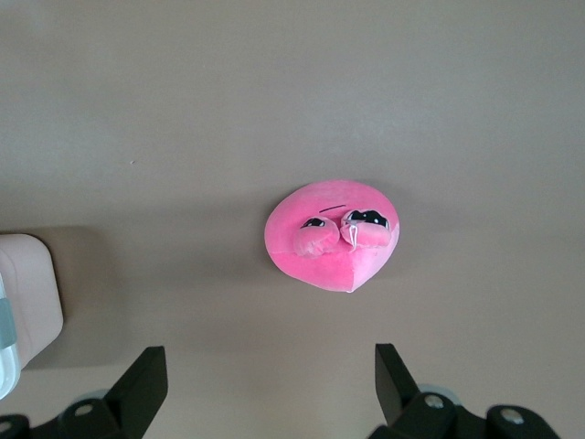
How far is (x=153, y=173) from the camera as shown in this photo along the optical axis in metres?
0.564

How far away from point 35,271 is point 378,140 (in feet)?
1.848

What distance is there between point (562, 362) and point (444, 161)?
40.5 cm

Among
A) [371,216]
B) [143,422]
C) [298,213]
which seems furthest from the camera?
[298,213]

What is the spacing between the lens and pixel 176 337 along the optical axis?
61.4cm

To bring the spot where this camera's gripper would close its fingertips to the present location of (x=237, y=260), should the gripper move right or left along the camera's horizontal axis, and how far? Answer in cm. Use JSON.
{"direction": "left", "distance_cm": 8.4}

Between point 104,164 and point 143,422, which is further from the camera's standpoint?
point 104,164

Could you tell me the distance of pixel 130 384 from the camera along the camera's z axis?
0.396 feet

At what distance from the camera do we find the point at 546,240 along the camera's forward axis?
0.560 m

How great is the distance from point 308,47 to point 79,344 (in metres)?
0.632

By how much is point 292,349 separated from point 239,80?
1.472 feet

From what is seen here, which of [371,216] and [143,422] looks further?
[371,216]

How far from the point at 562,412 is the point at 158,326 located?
71.9 centimetres

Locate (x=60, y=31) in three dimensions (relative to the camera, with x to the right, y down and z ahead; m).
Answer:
(-0.353, -0.286, 0.529)

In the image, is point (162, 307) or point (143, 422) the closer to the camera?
point (143, 422)

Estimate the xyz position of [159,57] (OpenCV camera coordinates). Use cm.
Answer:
(-20.5, -24.8, 53.1)

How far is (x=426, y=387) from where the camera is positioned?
2.007 ft

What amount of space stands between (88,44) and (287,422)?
2.323 ft

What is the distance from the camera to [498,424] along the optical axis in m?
0.092

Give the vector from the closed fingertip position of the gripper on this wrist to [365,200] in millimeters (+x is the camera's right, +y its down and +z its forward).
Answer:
(100, -85, 285)

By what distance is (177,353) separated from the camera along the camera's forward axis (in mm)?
620

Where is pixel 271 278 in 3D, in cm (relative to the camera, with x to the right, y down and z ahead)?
(-3.9, 9.6, 58.9)

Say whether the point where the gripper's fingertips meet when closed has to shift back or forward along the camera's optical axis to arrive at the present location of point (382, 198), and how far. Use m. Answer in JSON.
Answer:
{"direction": "forward", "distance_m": 0.316}

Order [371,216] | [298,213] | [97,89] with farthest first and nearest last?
[97,89] > [298,213] > [371,216]

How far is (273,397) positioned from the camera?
24.76 inches

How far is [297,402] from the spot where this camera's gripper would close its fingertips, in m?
0.536

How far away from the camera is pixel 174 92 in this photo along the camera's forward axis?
0.540m
